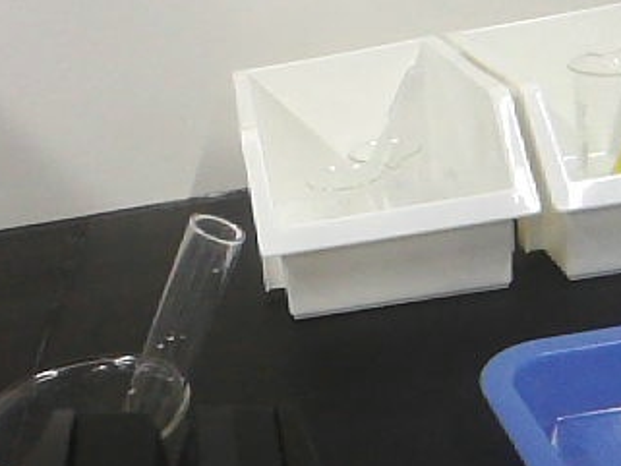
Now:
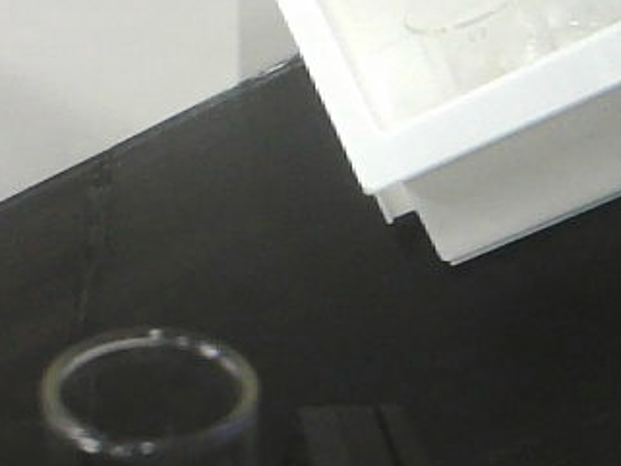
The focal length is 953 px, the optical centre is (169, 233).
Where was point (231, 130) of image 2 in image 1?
[178, 224]
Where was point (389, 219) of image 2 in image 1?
[267, 289]
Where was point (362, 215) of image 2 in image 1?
[253, 287]
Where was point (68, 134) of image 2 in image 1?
[61, 197]
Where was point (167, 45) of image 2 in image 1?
[149, 157]
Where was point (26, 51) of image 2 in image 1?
[52, 132]
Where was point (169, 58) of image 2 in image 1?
[147, 167]
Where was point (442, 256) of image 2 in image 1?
[292, 313]
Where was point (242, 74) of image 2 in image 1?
[193, 193]
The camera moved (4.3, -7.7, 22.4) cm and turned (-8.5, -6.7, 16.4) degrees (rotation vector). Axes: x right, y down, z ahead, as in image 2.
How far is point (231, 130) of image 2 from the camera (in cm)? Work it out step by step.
Same point in image 1: (178, 224)
Lens distortion: small
With the camera's turn undone = (178, 224) rotated by (8.5, 6.7, -16.4) degrees = (266, 64)
Shift in y = 64 - 130 = -66 px
Pixels from centre = 64 - 233 = -169 px
Depth = (focal length * move down - pixels from centre * move ahead) / shift = (953 * (-7.7) - (-169) * 22.4) / (-66) = (-7338.1 - (-3785.6)) / (-66) = -3552.5 / (-66) = 53.8 cm
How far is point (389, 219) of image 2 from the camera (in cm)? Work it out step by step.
Same point in image 1: (267, 289)
Lens distortion: small
With the camera's turn undone = (267, 289) rotated by (8.5, 6.7, -16.4) degrees = (373, 102)
Shift in y = 102 - 219 = -117 px
Pixels from centre = 102 - 233 = -131 px
Depth = (focal length * move down - pixels from centre * move ahead) / shift = (953 * (-7.7) - (-131) * 22.4) / (-117) = (-7338.1 - (-2934.4)) / (-117) = -4403.7 / (-117) = 37.6 cm
